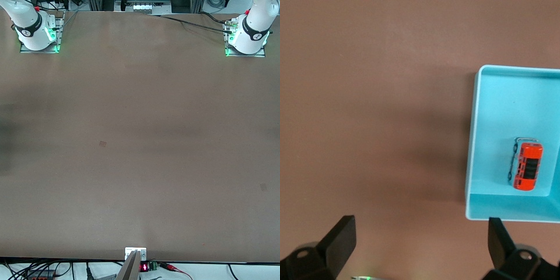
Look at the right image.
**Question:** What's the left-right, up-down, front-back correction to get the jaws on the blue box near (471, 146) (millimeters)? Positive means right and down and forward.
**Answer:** (81, -13, 312)

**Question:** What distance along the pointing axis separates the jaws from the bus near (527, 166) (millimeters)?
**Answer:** 336

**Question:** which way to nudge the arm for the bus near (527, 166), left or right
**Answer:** right

